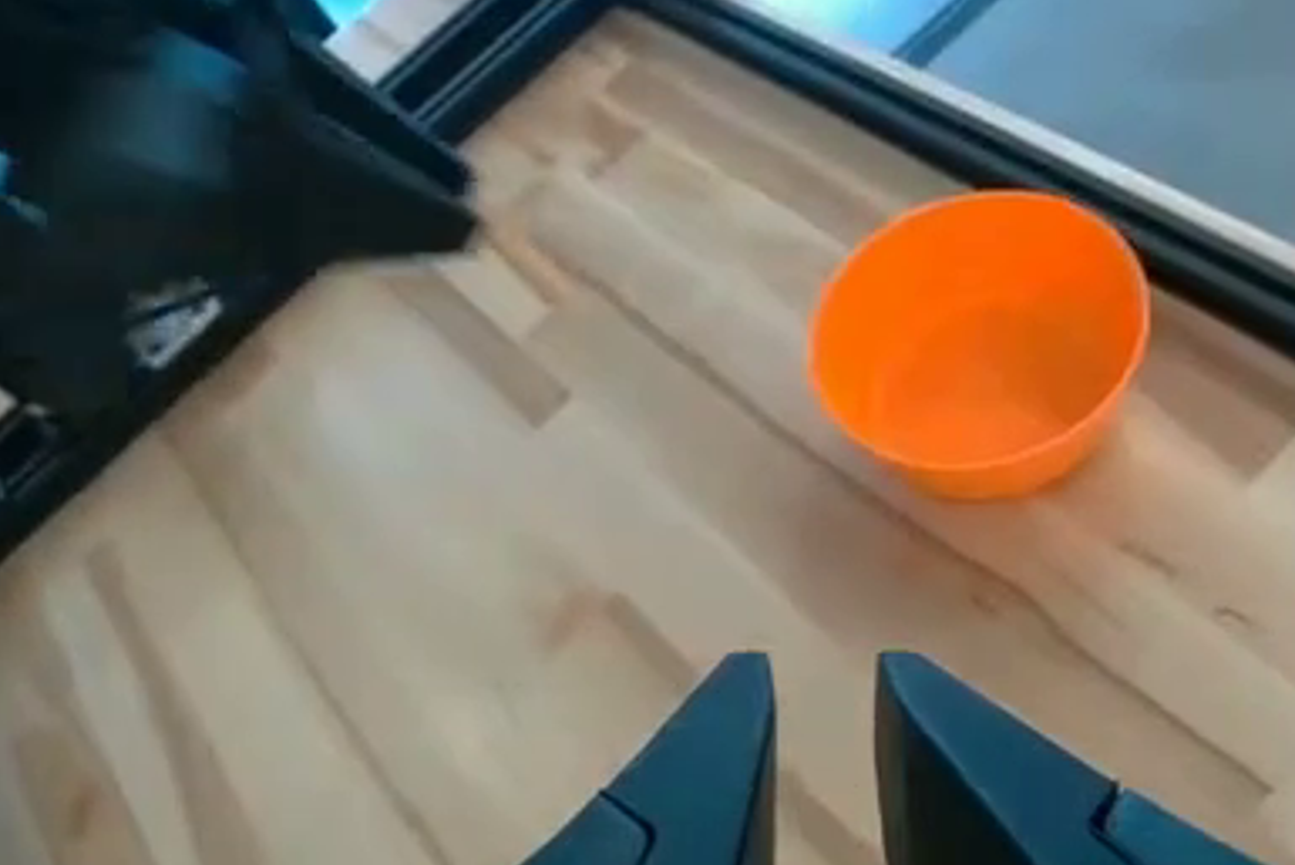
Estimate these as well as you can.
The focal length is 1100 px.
Operator: Planning a pinch grasp on the orange bowl: how wide is it?
Robot: 113 millimeters.
Operator: For this image, determine the depth of the orange bowl.
Robot: 435 millimeters.
